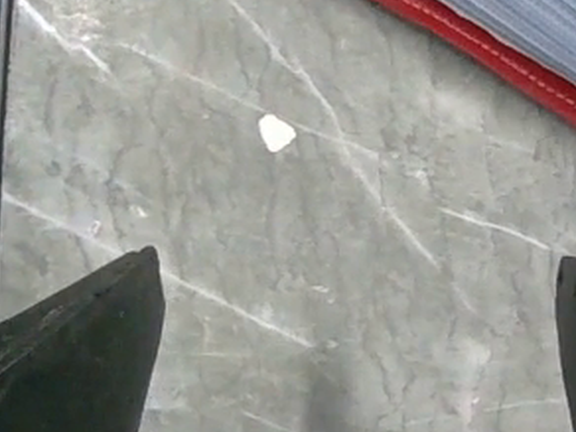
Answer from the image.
**Say the depth of the point at [54, 101]. (Unit: cm)**
23.7cm

**Estimate the distance from the camera to the point at [480, 247]. (Unit: cm)**
23.1cm

**For this photo, is the point at [6, 385] or the point at [541, 42] closer to the camera?**
the point at [6, 385]

**Please tell me the depth of the point at [452, 6] as seen from the camera. (Unit: cm)**
21.6cm

**I want to know how far the point at [73, 6] is from the camera. (Unit: cm)**
23.5cm

**How far back from the lens is the point at [521, 30]? (Unit: cm)**
21.0cm

**I want to know how far the point at [541, 42] is from the point at [6, 385]. (Unit: cm)**
16.1cm

